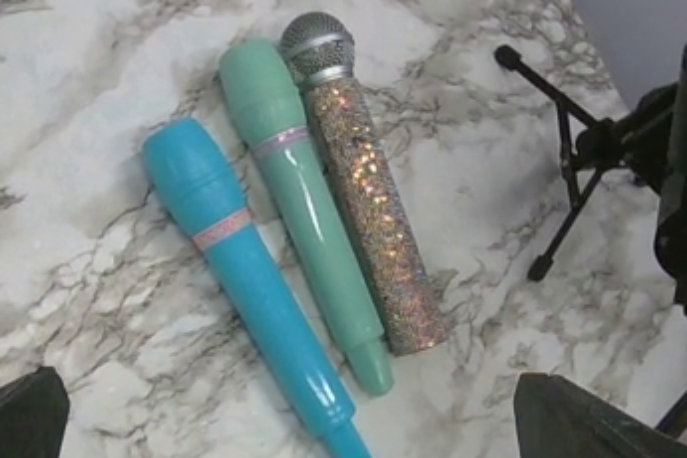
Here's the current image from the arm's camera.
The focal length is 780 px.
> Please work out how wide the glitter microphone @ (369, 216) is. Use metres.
0.040
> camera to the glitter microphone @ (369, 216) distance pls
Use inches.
19.9
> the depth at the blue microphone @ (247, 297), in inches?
17.8
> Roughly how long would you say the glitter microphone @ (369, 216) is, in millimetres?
230
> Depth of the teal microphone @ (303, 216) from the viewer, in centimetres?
48.6
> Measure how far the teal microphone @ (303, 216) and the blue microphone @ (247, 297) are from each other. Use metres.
0.068
